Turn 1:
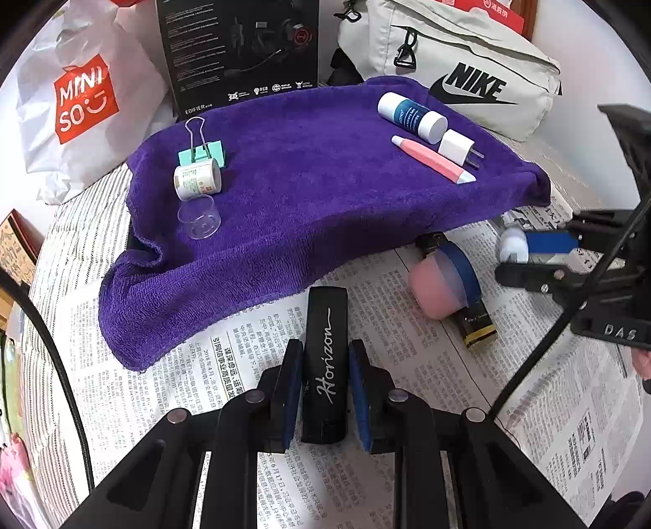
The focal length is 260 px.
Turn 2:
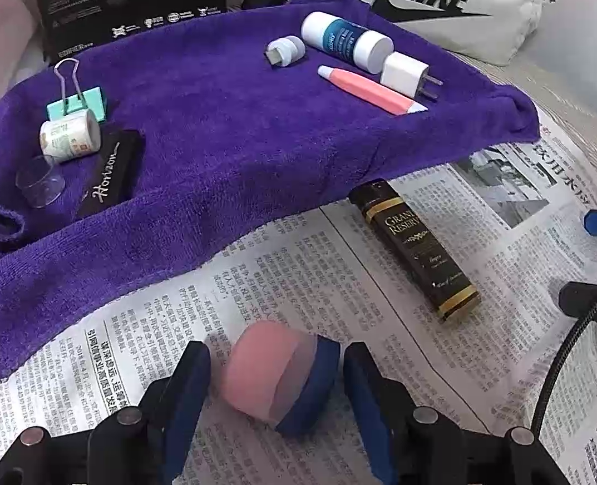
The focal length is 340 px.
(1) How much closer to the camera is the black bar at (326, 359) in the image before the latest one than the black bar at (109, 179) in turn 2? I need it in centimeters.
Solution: 3.9 cm
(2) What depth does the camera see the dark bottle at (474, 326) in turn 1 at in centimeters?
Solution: 12.1 cm
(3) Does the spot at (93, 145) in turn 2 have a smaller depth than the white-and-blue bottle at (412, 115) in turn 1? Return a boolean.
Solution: true
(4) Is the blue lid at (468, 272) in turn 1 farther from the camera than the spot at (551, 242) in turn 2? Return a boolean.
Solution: false
